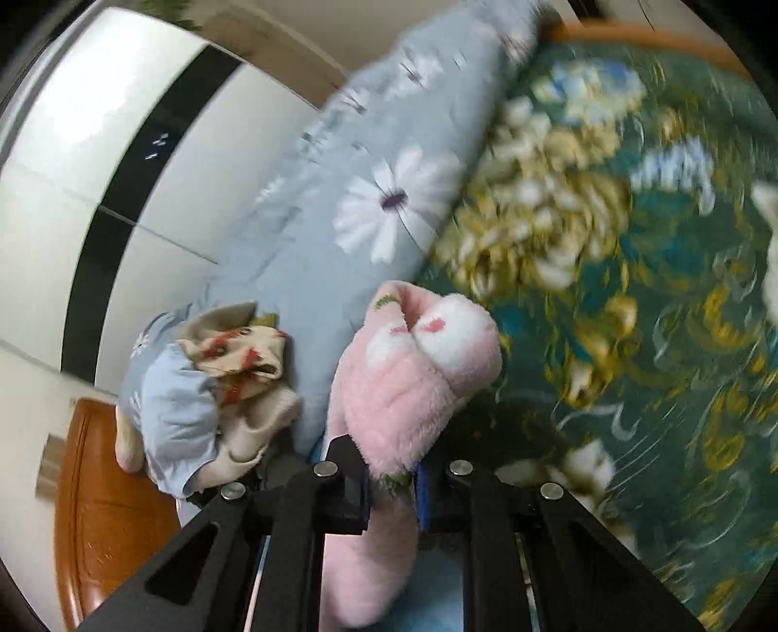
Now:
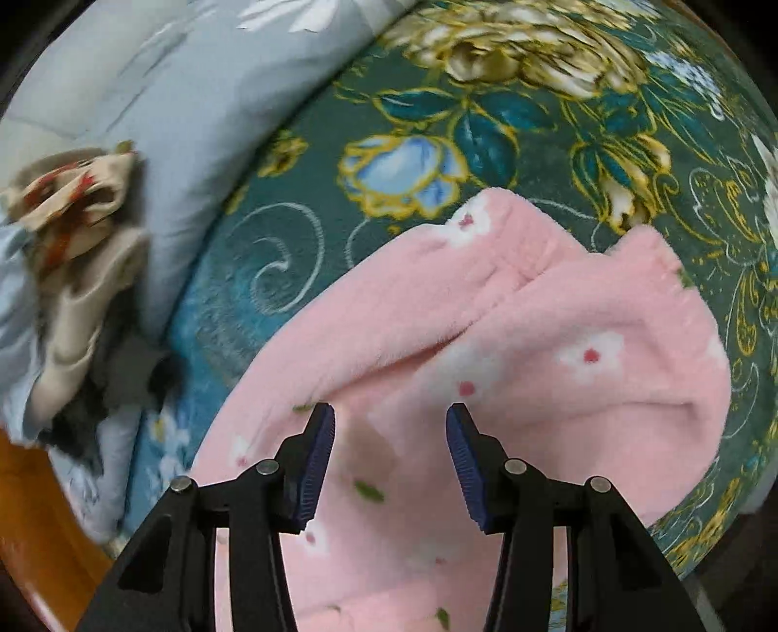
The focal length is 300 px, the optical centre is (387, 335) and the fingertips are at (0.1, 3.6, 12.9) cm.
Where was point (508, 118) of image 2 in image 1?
[506, 328]
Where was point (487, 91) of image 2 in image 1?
[495, 307]
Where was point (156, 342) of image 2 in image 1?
[304, 458]
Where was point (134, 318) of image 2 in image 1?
[290, 444]
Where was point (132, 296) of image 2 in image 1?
[290, 432]
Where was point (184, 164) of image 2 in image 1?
[320, 358]
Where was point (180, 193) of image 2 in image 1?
[319, 376]
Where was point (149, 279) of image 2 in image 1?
[301, 424]
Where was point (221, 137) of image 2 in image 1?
[341, 346]
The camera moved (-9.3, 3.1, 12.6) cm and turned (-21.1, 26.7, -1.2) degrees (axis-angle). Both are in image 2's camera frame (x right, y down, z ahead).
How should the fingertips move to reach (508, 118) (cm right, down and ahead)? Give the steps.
In image 1: (506, 328)
Lens distortion: too large to triangulate
Depth ≈ 14.1 cm
Right of the camera ≈ 7.6 cm
Down from the camera ≈ -13.6 cm
From the fingertips = (right, down, depth) - fingertips = (7.6, -13.6, 14.1) - (0.1, 3.6, 12.9) = (7.5, -17.2, 1.2) cm
Would the fingertips close on that exact spot? no
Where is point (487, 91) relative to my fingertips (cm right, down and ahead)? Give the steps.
In image 1: (495, 307)
Lens distortion: too large to triangulate
Depth ≈ 14.3 cm
Right of the camera ≈ 6.7 cm
Down from the camera ≈ -16.3 cm
From the fingertips = (right, down, depth) - fingertips = (6.7, -16.3, 14.3) - (0.1, 3.6, 12.9) = (6.6, -19.9, 1.4) cm
Would the fingertips close on that exact spot? no
